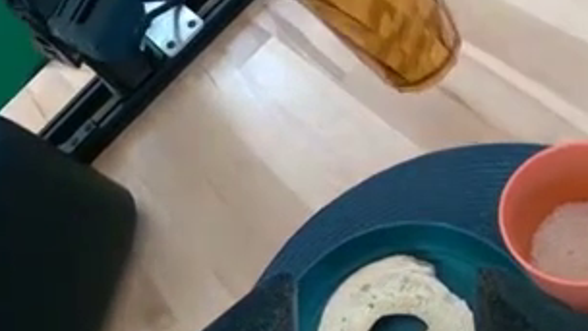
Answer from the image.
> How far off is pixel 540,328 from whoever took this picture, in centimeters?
7.8 centimeters
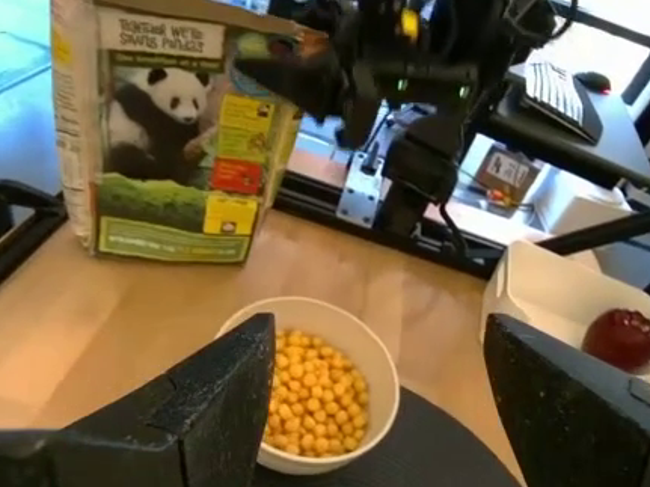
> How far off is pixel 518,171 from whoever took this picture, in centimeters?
281.8 centimeters
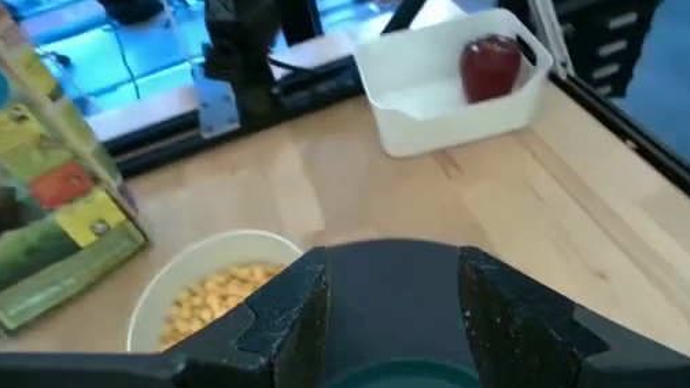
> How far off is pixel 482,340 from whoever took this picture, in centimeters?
9.0 centimeters
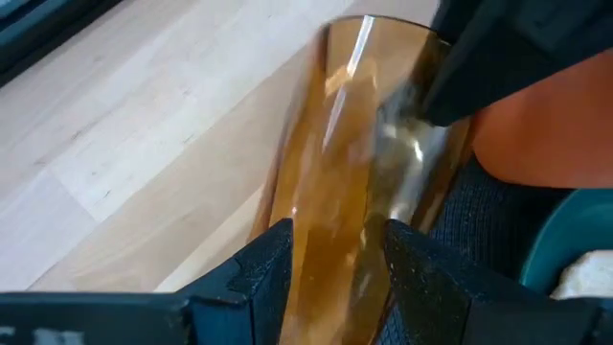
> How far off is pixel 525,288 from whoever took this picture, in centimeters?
6.1 centimeters
